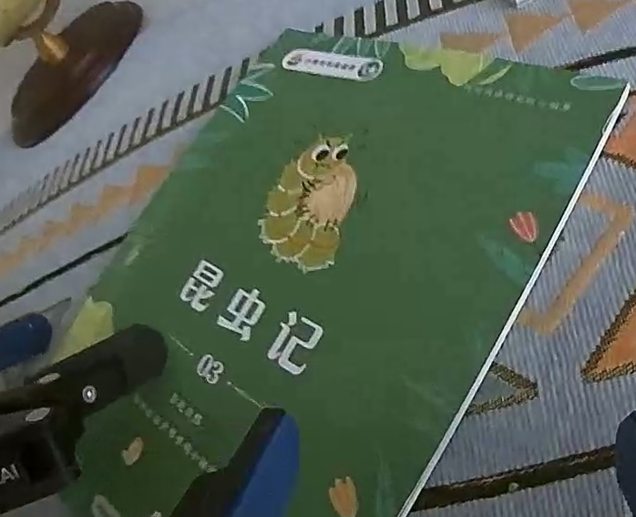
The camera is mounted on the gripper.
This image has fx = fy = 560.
In this photo, of point x=185, y=214 and point x=261, y=449, the one closer to the camera is point x=261, y=449.
From the viewpoint of this photo, point x=148, y=194 is 25.7 cm away.
The distance of point x=19, y=198 from point x=330, y=165 is about 25.6 cm.
The distance between the camera and point x=569, y=467 comes out to 11.7 cm.
Point x=19, y=198 lies at roughly 34.3 cm from the camera.
